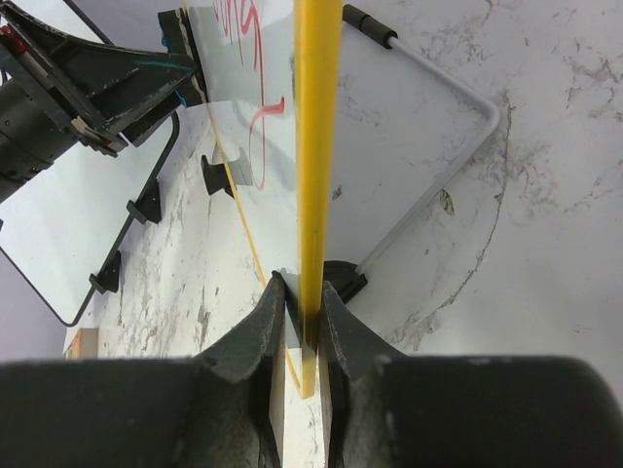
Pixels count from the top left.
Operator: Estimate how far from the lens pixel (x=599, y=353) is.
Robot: 12.5 centimeters
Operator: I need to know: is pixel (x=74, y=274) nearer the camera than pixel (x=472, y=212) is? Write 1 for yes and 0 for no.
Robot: 0
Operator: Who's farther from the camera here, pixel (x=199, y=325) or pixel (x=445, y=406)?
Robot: pixel (x=199, y=325)
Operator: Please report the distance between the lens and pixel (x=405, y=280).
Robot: 18.6 centimeters
